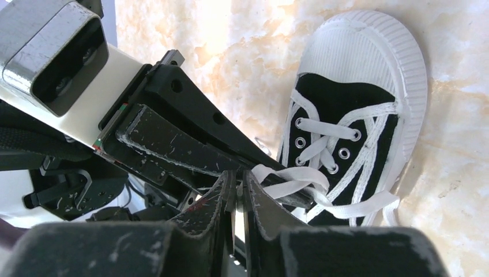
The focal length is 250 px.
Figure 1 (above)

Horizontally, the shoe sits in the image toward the right.
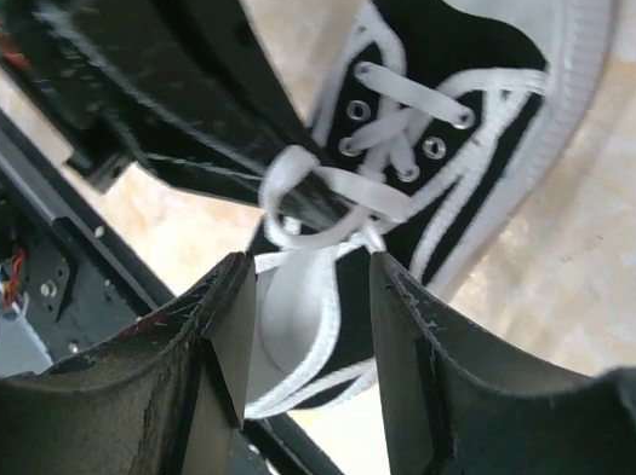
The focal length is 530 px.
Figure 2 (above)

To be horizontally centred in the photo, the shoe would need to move left.
